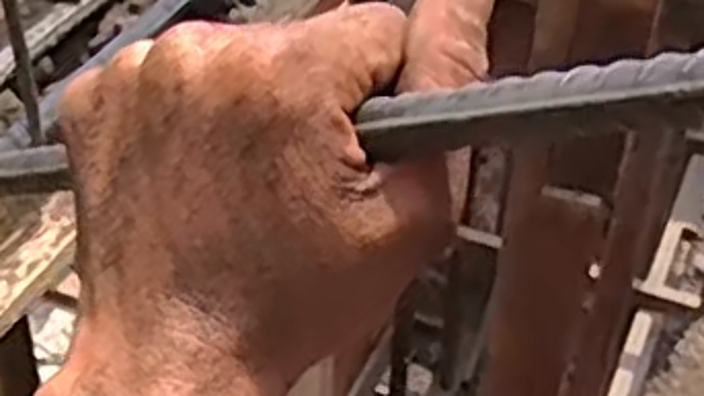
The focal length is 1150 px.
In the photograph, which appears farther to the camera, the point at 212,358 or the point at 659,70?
the point at 212,358

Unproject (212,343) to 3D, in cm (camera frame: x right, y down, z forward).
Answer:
(-3.3, 3.4, 27.0)

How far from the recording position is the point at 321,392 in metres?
2.903

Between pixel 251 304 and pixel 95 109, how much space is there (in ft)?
0.205

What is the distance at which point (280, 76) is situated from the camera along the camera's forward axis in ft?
0.817

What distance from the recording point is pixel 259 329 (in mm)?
271

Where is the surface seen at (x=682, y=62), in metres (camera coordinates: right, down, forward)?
(0.062, -0.025, 0.218)

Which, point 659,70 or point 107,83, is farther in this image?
point 107,83

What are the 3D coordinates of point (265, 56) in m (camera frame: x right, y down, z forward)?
(-0.019, -0.031, 0.249)

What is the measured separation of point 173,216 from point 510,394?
2.589ft

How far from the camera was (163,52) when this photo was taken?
0.261 metres

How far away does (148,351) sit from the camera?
27.0 cm

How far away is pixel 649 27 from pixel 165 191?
575 millimetres

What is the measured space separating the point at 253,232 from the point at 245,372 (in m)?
0.037

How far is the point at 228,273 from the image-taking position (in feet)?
0.870

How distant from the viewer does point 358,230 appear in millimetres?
264

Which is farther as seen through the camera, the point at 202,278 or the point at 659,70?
the point at 202,278

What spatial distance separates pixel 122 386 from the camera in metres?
0.270

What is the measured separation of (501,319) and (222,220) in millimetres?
748

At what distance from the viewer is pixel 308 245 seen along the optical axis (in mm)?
261

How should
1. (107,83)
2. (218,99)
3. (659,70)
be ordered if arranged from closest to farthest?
(659,70), (218,99), (107,83)

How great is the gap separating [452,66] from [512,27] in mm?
597

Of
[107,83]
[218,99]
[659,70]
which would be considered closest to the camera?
[659,70]
